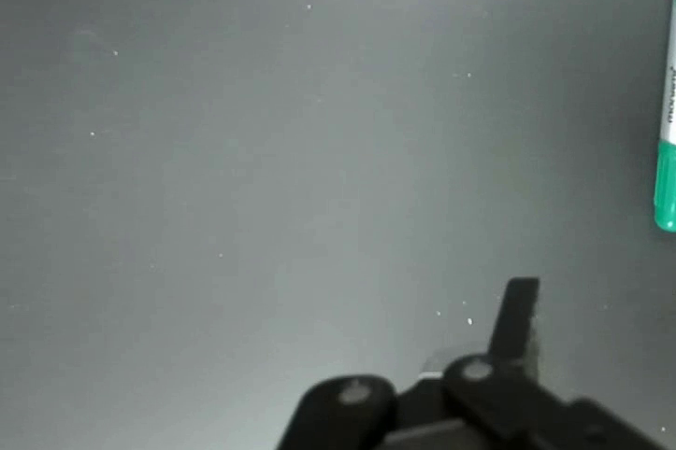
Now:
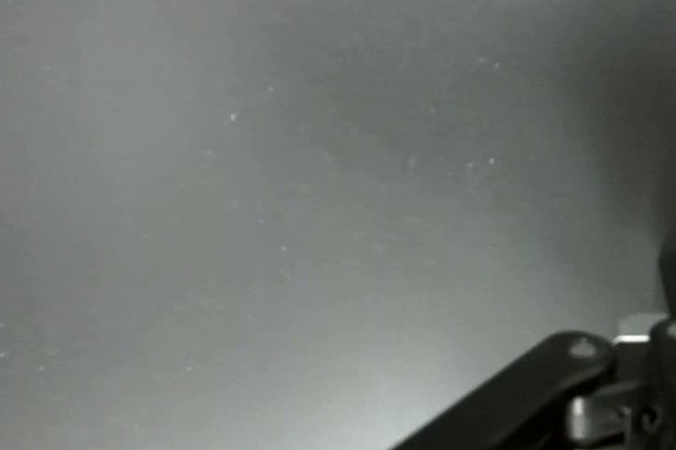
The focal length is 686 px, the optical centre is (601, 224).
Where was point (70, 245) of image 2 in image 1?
[176, 65]
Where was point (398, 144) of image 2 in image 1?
[411, 49]
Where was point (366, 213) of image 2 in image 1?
[379, 90]
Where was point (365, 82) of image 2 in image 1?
[399, 4]
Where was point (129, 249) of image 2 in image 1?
[215, 77]
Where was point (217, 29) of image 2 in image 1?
out of view
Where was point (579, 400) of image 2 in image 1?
on the gripper
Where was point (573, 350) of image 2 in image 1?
on the gripper
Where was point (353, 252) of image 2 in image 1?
[364, 115]
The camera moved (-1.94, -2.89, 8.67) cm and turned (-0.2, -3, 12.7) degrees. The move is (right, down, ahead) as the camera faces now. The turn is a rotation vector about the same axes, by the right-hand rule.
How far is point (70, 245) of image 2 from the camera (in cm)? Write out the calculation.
In image 1: (176, 65)
Lens distortion: small
With the camera's turn undone = (176, 65) rotated by (0.2, 3, -12.7) degrees = (200, 158)
Parallax in x = 200 - 70 = 130 px
Pixels from centre = 200 - 601 = -401 px
Depth = (focal length * move right - pixels from centre * move ahead) / parallax = (686 * (-1.94) - (-401) * 8.67) / 130 = (-1330.84 - (-3476.67)) / 130 = 2145.83 / 130 = 16.5 cm
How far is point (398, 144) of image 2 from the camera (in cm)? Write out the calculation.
In image 1: (411, 49)
Lens distortion: small
With the camera's turn undone = (411, 49) rotated by (0.2, 3, -12.7) degrees = (415, 91)
Parallax in y = 91 - 144 = -53 px
Pixels from centre = 91 - 224 = -133 px
Depth = (focal length * move down - pixels from centre * move ahead) / parallax = (686 * (-2.89) - (-133) * 8.67) / (-53) = (-1982.54 - (-1153.11)) / (-53) = -829.43 / (-53) = 15.6 cm
